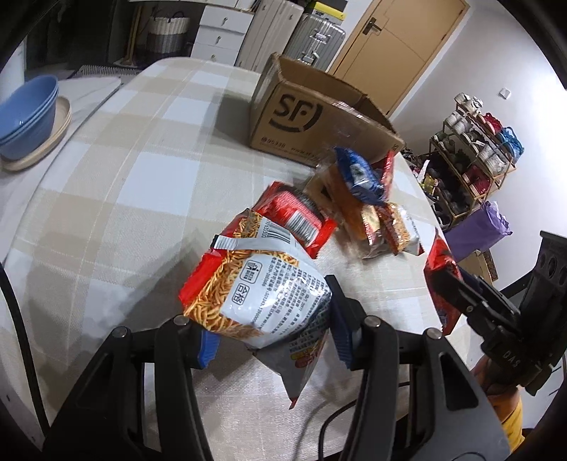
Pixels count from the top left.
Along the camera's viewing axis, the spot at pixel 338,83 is 0.350 m out.
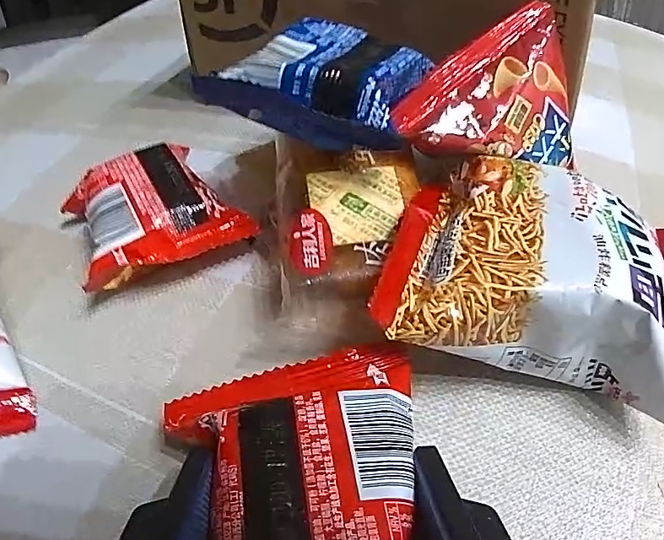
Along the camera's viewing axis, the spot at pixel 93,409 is 0.148 m out.
